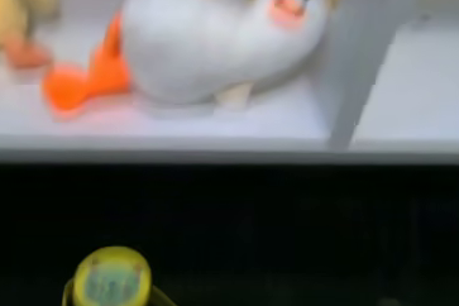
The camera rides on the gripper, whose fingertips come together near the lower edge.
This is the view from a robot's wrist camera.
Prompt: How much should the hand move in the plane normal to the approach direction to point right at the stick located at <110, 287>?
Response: 4.0 centimetres to the left; 11.1 centimetres down.

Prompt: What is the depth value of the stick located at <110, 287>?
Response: Approximately 25.8 centimetres.

